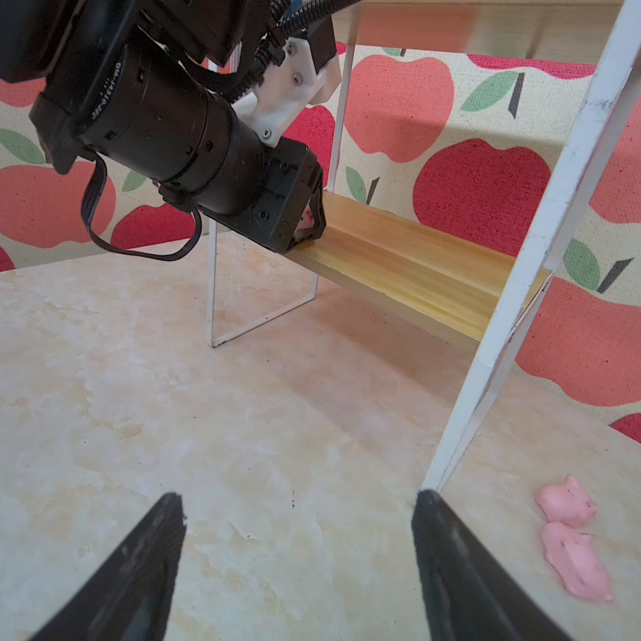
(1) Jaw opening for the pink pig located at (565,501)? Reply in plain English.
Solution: The physical width of the pink pig located at (565,501) comes out to 4.1 centimeters.
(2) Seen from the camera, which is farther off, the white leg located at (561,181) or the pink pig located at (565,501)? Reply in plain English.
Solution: From the camera's viewpoint, the farther of the white leg located at (561,181) and the pink pig located at (565,501) is the pink pig.
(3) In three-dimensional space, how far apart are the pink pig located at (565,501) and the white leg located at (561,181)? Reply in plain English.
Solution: Going straight from the pink pig located at (565,501) to the white leg located at (561,181) covers 26.7 centimeters.
